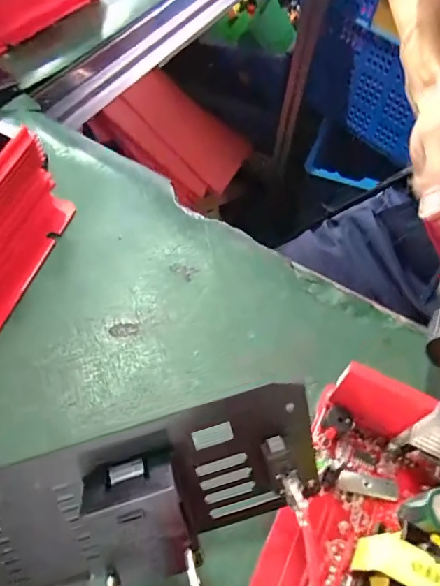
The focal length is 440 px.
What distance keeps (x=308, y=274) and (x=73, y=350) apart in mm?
144

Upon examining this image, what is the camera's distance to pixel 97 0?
1.410ft

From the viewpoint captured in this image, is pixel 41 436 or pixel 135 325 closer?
pixel 41 436

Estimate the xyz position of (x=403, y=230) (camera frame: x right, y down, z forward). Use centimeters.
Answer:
(17.6, -6.0, 43.5)

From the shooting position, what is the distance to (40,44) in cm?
38.2

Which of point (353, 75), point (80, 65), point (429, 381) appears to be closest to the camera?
point (429, 381)

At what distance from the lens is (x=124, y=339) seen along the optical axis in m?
0.233

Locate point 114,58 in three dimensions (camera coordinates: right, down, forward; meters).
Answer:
(-0.099, -0.218, 0.405)

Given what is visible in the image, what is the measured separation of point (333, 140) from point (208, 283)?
851 millimetres

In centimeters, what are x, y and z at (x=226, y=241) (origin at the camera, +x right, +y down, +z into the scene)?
(0.4, -3.2, 27.7)

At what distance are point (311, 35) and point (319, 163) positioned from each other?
24.8 cm

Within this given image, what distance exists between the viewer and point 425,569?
142 millimetres

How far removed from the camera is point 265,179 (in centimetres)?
115.6

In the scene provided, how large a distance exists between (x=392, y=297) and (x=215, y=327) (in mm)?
249

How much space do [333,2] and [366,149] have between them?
11.14 inches

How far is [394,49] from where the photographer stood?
842 mm

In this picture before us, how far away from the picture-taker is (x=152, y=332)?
0.779 feet

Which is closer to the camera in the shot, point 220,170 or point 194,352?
point 194,352

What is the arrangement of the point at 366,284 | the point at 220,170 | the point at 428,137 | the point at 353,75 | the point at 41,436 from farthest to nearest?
the point at 220,170
the point at 353,75
the point at 366,284
the point at 428,137
the point at 41,436

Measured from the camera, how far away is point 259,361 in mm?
233

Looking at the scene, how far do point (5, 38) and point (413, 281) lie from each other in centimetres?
43.2

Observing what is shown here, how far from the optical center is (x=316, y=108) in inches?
39.24
